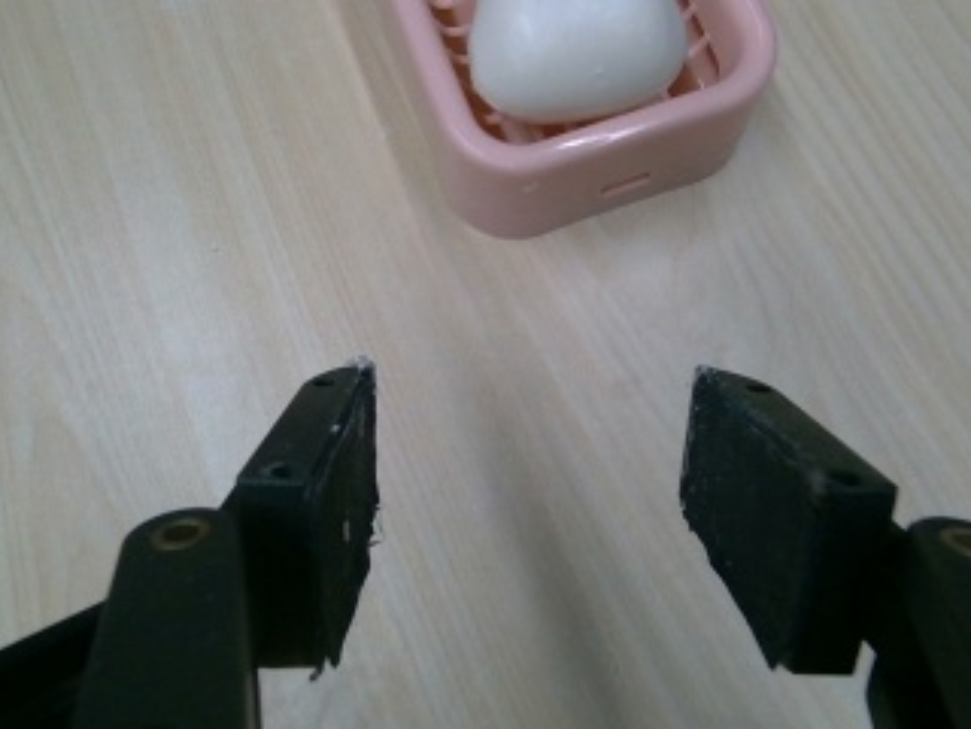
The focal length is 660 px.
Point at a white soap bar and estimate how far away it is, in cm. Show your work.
Pixel: (578, 59)
Edges: (471, 62), (684, 62)
Apparent span = 684 - 471 = 213 px
True span ≈ 4.8 cm
Distance from the camera = focal length · true span / apparent span = 660 · 4.8 / 213 = 14.9 cm
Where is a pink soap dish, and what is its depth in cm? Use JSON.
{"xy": [532, 177], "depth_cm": 15.4}
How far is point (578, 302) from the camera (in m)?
0.178
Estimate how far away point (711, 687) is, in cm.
15.5
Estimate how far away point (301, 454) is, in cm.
7.4
